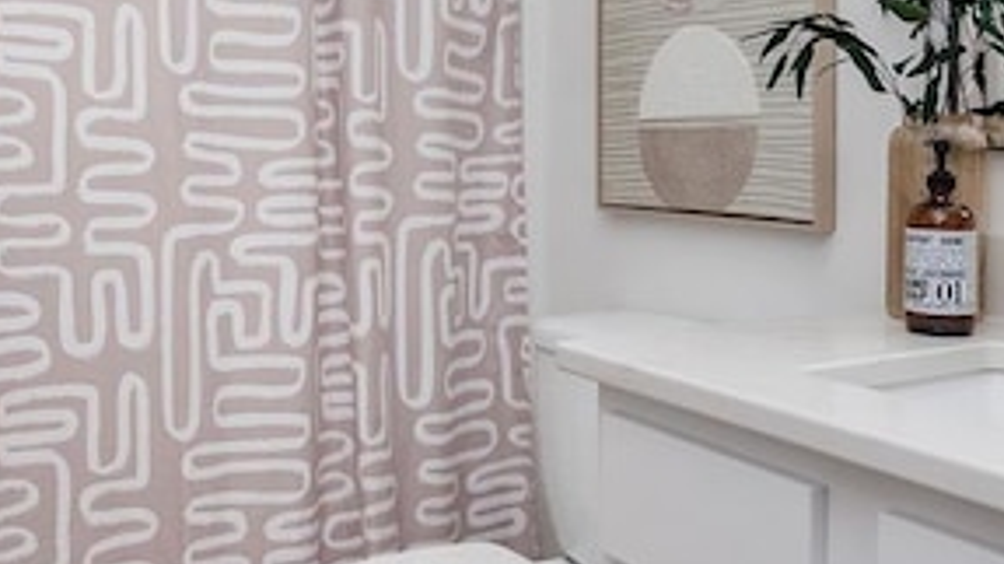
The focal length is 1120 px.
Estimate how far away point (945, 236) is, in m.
1.217
